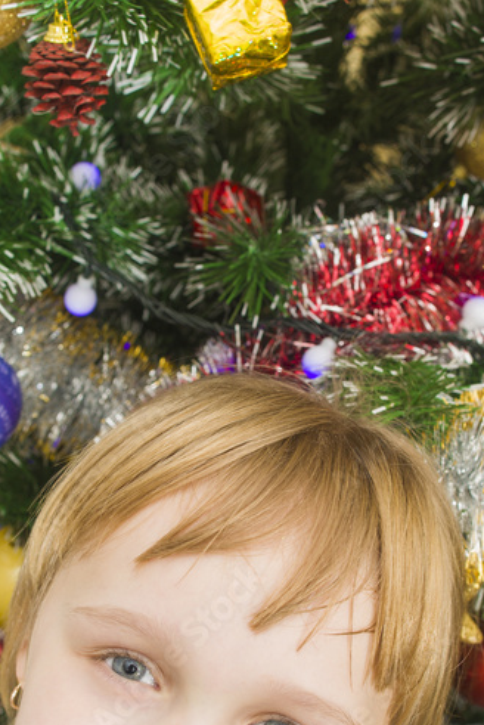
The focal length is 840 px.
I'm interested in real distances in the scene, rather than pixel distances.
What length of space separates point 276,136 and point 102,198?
0.97 ft

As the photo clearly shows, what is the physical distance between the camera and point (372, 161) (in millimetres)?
930

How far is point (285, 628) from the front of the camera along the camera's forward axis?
466 millimetres

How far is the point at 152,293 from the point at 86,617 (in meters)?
0.37

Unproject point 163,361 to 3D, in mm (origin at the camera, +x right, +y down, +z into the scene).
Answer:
(-69, 0, 740)

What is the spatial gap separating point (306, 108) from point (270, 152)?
70 mm

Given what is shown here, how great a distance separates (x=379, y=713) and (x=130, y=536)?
193 mm

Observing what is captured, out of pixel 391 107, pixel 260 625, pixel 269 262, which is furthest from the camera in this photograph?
pixel 391 107

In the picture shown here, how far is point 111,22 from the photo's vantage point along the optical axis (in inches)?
21.7

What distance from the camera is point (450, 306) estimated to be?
0.67 metres

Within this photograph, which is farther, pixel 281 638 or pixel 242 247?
pixel 242 247

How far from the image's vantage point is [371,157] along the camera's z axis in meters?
0.93

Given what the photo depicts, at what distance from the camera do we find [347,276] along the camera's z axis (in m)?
0.66

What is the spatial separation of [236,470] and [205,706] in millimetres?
144

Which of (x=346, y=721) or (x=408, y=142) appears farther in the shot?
(x=408, y=142)

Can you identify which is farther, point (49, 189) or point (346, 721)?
point (49, 189)

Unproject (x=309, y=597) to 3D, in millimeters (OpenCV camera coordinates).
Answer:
(39, 137, 479)

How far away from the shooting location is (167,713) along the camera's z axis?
0.47 metres

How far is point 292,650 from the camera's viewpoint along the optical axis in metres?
0.46

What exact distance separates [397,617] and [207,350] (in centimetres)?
28

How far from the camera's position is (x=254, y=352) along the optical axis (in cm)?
66

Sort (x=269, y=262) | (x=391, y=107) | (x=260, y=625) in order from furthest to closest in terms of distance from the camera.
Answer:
(x=391, y=107)
(x=269, y=262)
(x=260, y=625)

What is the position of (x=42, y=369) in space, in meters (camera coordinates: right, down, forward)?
(-0.17, 0.01, 0.72)
